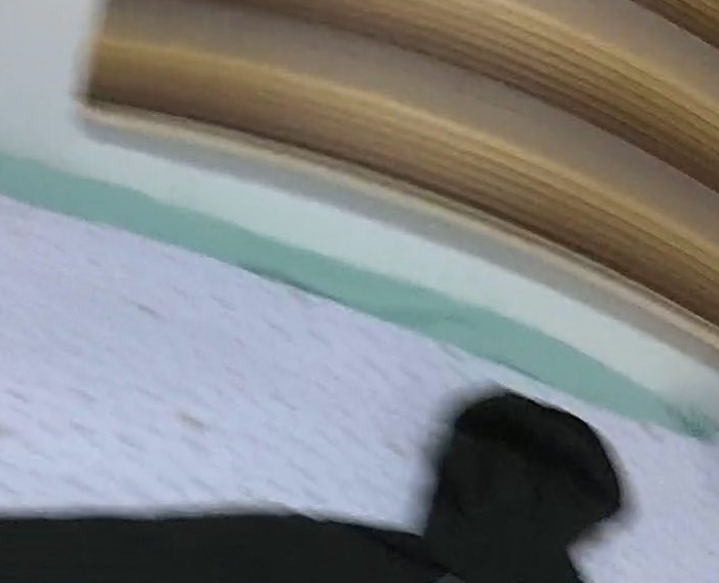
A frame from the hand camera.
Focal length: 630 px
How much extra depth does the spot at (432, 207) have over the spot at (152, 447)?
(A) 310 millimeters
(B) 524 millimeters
A
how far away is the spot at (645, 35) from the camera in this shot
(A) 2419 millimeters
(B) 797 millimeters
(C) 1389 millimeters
B
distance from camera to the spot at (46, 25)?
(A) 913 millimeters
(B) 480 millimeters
A
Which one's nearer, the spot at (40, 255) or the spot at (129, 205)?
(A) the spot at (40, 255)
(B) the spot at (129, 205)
A
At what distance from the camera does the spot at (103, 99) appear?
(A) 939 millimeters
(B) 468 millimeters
A
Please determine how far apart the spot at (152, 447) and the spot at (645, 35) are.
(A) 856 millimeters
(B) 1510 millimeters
A
